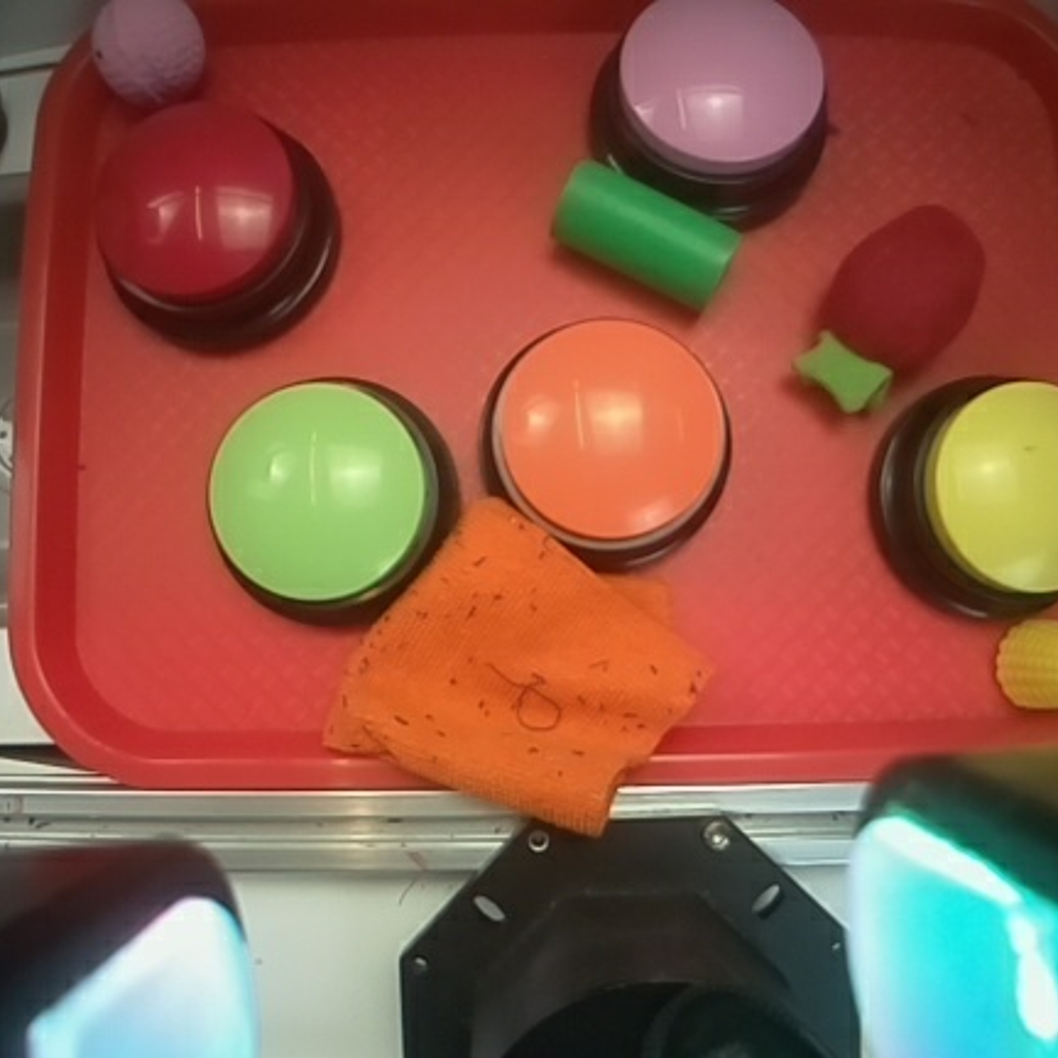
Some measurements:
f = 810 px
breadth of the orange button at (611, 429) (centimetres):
8.2
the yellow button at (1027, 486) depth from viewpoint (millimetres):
263
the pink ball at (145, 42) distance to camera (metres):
0.277
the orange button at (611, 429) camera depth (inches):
10.6
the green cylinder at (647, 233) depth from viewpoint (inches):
10.7
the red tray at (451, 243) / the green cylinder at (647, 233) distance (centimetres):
7.5
